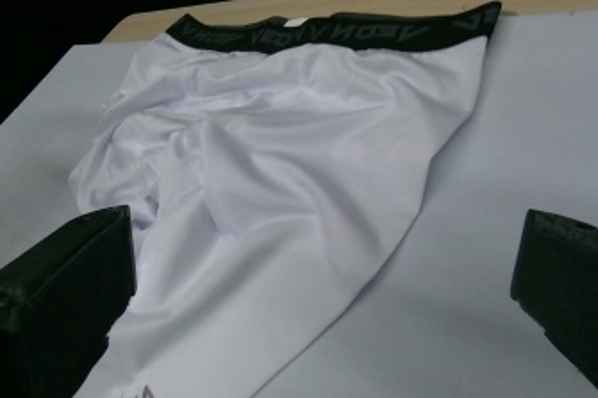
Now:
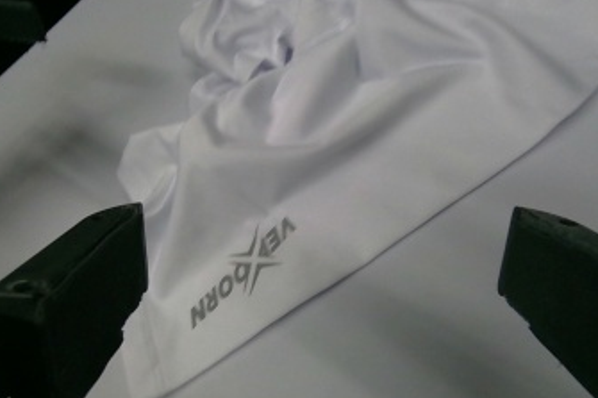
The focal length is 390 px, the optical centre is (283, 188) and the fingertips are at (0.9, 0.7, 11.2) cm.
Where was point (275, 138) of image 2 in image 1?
[137, 304]
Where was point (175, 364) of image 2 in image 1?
out of view
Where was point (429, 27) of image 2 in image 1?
[268, 187]
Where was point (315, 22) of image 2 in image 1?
[176, 180]
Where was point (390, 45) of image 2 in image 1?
[236, 205]
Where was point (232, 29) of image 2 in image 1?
[108, 186]
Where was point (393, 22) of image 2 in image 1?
[236, 185]
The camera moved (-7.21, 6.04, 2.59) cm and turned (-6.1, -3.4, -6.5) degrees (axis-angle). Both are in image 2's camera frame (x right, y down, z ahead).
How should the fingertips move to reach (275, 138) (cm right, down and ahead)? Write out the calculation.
In image 1: (137, 304)
Lens distortion: small
Without the rotation = (137, 304) rotated by (6.1, 3.4, 6.5) degrees = (157, 243)
Parallax in x = 157 - 275 = -118 px
Pixels from centre = 157 - 283 = -126 px
Depth = (focal length × move right - pixels from centre × move ahead) / parallax = (390 × (-7.21) - (-126) × 2.59) / (-118) = (-2811.9 - (-326.34)) / (-118) = -2485.56 / (-118) = 21.1 cm
Right of the camera = (x - centre x) × depth / focal length = (275 - 283) × 21.1 / 390 = -0.4 cm
Down from the camera = (y - centre y) × depth / focal length = (138 - 188) × 21.1 / 390 = -2.7 cm
From the fingertips = (right, down, depth) - fingertips = (-0.4, -2.7, 21.1) - (0.9, 0.7, 11.2) = (-1.3, -3.4, 9.9) cm
Would the fingertips close on that exact spot? no
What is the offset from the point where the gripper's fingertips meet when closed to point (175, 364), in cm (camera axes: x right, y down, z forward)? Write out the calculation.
In image 1: out of view, so can't triangulate
Estimated depth ≈ 17.6 cm
Right of the camera = (x - centre x) × depth / focal length = (175 - 283) × 17.6 / 390 = -4.9 cm
Down from the camera = (y - centre y) × depth / focal length = (364 - 188) × 17.6 / 390 = 7.9 cm
From the fingertips = (right, down, depth) - fingertips = (-4.9, 7.9, 17.6) - (0.9, 0.7, 11.2) = (-5.8, 7.2, 6.4) cm
Would the fingertips close on that exact spot? no
